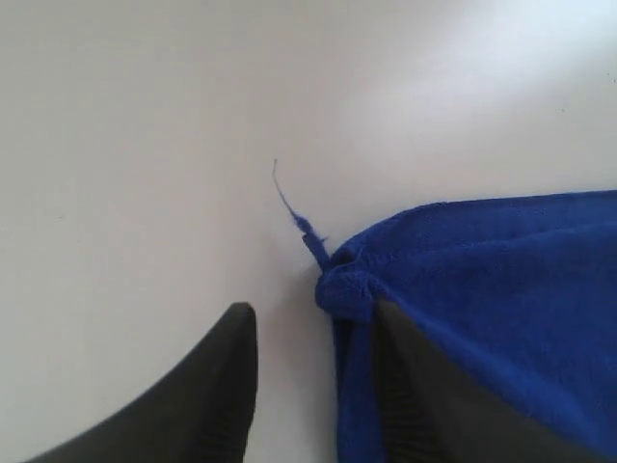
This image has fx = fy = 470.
- Is the target, the blue towel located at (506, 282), left or right of where the fingers are?
- Right for the blue towel.
